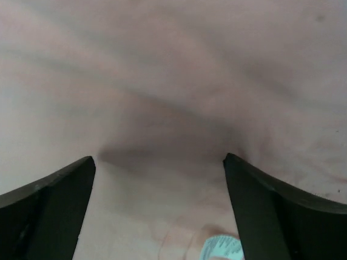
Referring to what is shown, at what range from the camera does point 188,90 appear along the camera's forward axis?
0.14 m

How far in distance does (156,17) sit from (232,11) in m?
0.04

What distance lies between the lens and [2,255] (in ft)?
0.22

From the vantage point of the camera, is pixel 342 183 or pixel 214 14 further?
pixel 342 183

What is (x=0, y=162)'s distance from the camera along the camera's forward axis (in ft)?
0.55

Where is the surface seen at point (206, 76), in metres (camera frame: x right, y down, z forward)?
(0.019, -0.031, 0.140)

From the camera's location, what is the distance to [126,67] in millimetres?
140

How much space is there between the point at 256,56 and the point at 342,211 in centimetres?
9.6

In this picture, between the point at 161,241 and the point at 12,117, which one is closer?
the point at 12,117

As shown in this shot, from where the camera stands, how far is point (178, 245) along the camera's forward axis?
7.41 inches

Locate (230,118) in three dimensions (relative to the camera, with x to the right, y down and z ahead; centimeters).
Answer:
(3.5, -0.7, 14.8)

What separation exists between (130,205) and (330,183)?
5.48 inches

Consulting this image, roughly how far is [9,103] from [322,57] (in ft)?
0.62

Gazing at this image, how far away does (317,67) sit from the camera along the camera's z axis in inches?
5.31

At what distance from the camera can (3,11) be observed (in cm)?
13.2

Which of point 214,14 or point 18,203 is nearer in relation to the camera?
point 18,203

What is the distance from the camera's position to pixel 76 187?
0.388ft
